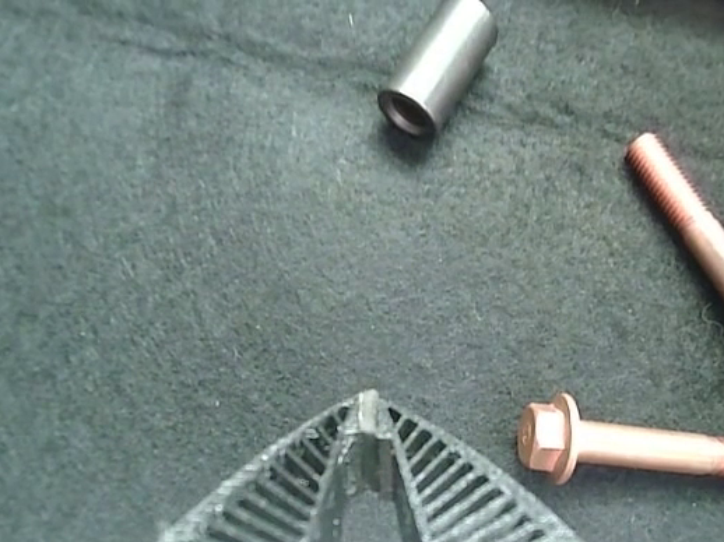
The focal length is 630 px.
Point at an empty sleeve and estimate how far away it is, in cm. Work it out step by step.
Pixel: (438, 67)
Opposite edges: (412, 47), (468, 85)
Span in pixels = √((468 − 412)² + (85 − 47)²) = 68 px
True span ≈ 1.7 cm
Depth = focal length × true span ÷ span in pixels = 630 × 1.7 ÷ 68 = 15.8 cm
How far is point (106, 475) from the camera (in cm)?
14.3
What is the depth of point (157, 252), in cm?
15.5
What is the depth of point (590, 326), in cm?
16.0
